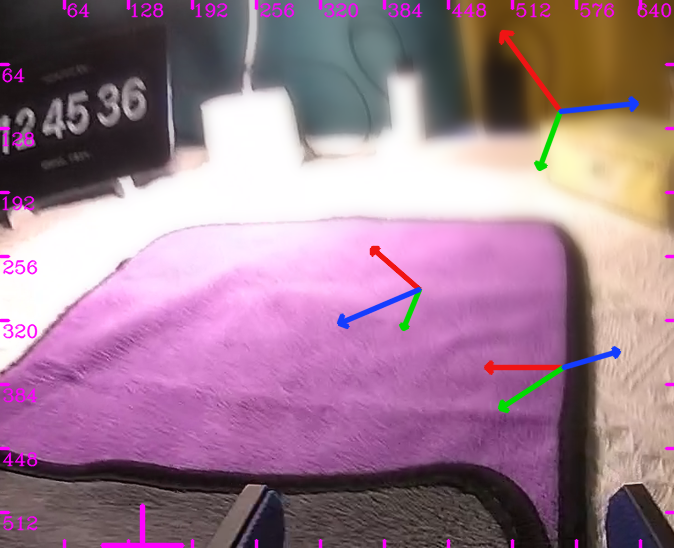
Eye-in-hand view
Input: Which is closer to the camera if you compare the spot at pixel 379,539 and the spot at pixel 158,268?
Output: the spot at pixel 379,539
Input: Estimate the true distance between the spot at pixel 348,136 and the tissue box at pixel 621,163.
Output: 30.7 cm
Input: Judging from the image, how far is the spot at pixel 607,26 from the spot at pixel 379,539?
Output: 46.9 cm
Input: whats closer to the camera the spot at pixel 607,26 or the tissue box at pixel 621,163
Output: the tissue box at pixel 621,163
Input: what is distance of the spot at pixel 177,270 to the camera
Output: 34.9 cm
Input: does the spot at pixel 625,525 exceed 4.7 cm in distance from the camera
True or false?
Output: true
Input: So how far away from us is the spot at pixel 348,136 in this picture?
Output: 57.4 cm
